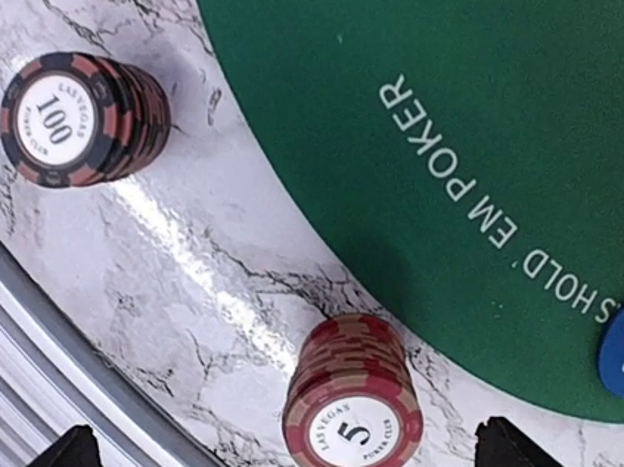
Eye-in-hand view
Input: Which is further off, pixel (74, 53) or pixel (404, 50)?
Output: pixel (404, 50)
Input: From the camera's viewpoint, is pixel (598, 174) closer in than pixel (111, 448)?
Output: Yes.
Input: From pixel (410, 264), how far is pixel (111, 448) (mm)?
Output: 149
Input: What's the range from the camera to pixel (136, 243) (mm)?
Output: 175
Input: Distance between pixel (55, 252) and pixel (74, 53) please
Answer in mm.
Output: 83
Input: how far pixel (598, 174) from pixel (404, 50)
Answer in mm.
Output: 87
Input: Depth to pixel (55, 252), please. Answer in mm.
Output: 176
